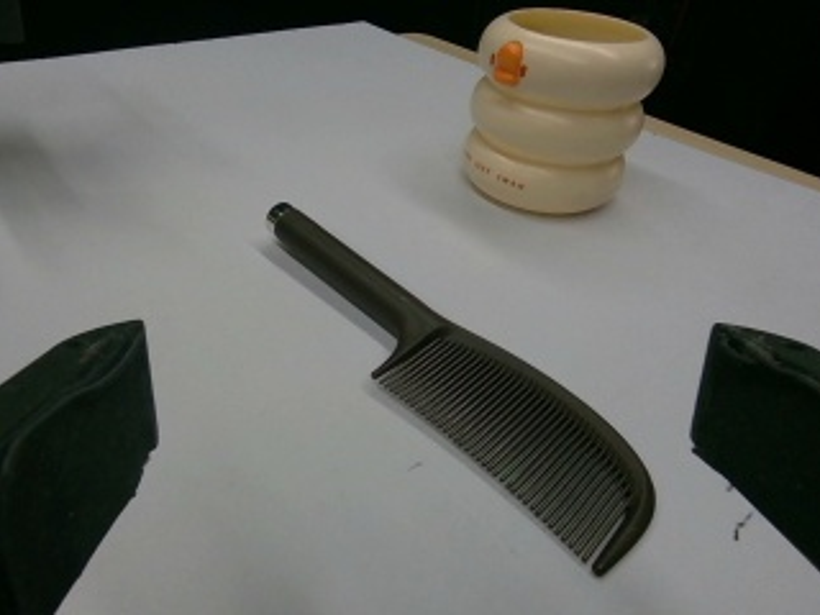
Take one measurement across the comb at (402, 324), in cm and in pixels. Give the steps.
True span ≈ 21.3 cm
Edges: (273, 211), (641, 534)
Span in pixels = √((641 - 273)² + (534 - 211)²) = 490 px
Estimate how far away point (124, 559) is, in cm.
16.7
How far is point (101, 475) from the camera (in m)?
0.070
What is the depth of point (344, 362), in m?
0.237
